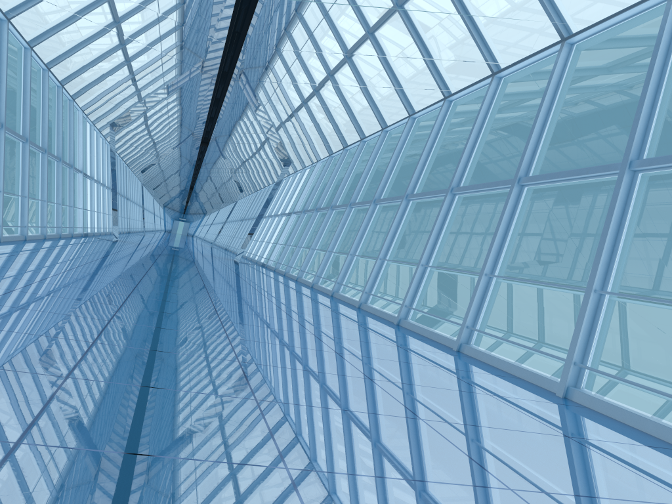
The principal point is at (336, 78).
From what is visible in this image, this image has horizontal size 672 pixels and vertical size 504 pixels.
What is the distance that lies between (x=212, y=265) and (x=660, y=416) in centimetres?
4073

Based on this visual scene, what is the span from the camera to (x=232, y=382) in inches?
133

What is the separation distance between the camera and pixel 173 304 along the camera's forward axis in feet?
21.1

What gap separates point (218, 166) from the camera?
24.4 metres

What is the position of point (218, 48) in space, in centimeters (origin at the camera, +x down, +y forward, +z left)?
(-47, 869, 183)

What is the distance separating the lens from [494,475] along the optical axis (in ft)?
8.43

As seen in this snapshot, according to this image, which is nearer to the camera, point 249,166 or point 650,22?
point 249,166

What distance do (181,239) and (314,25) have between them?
4491cm

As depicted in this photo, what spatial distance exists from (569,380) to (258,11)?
5.09 m

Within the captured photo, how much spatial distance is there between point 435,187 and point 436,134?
889 inches

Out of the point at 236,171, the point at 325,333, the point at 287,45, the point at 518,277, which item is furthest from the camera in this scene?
the point at 518,277

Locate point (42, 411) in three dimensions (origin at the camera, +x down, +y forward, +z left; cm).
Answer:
(142, 237, 125)

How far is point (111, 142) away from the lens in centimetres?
2217

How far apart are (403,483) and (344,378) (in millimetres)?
1872

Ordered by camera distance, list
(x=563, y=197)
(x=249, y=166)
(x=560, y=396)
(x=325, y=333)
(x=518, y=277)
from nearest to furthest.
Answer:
(x=560, y=396)
(x=325, y=333)
(x=249, y=166)
(x=518, y=277)
(x=563, y=197)

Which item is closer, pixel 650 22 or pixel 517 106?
pixel 517 106

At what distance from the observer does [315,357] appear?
471cm

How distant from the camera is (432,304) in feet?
100

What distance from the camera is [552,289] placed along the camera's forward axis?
38.2 meters

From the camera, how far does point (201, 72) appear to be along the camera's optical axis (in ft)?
33.8

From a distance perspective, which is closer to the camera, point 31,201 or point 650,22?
point 31,201

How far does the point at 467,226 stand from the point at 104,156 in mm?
22019

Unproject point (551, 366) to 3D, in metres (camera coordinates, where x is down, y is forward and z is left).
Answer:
(19.22, 37.13, -14.40)
